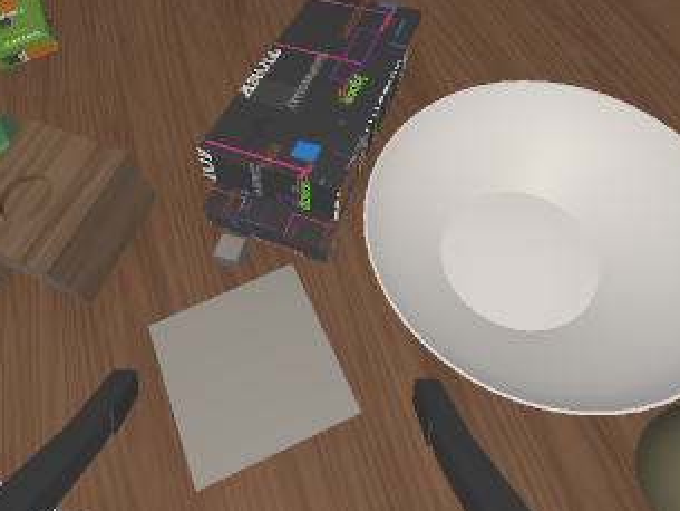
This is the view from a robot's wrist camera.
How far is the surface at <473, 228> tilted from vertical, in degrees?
90°
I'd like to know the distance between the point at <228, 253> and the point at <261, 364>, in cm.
7.4 centimetres
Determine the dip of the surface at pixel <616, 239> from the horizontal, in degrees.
39°
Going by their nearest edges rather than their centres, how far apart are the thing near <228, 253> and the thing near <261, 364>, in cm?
1.2 centimetres
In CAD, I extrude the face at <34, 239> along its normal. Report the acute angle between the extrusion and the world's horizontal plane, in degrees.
90°
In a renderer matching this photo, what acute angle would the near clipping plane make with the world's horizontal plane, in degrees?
23°
